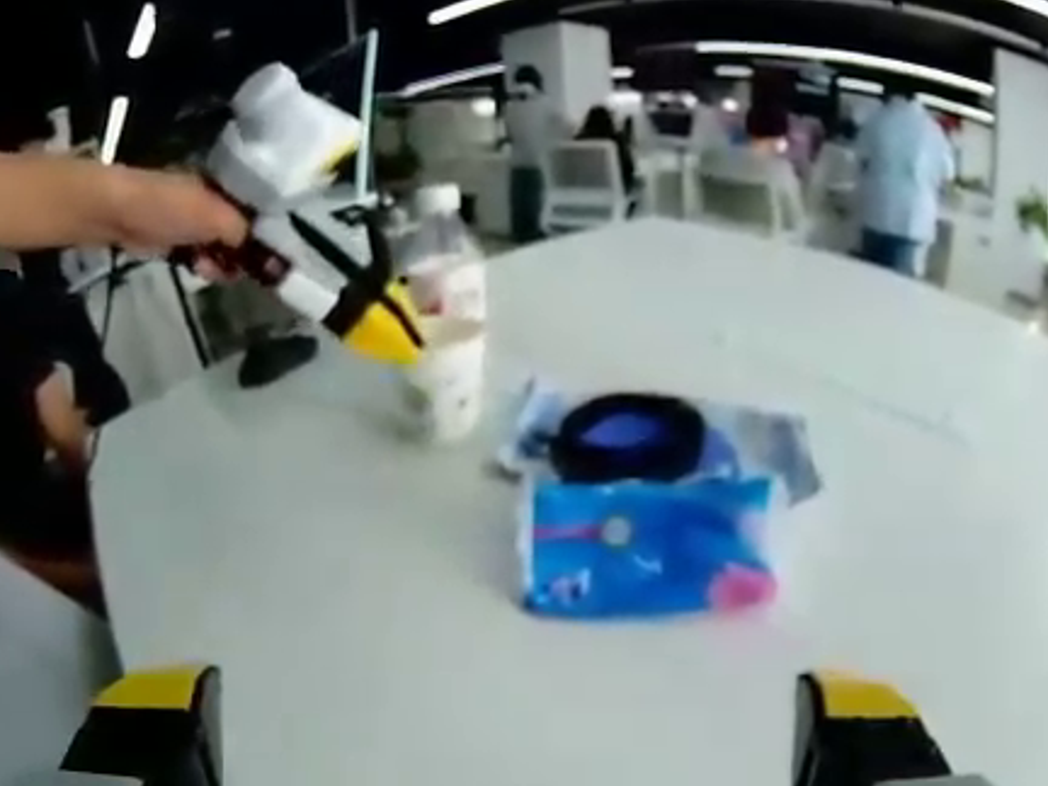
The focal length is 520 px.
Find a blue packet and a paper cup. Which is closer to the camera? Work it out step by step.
Blue packet: pixel (617, 549), depth ≈ 26.3 cm
Paper cup: pixel (445, 382), depth ≈ 36.6 cm
Compare the depths: 26.3 < 36.6
Closer to the camera: blue packet
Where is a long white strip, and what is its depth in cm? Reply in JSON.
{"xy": [462, 6], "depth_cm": 359.9}
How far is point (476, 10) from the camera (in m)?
3.675
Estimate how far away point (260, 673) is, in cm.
22.9
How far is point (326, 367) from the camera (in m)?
0.523
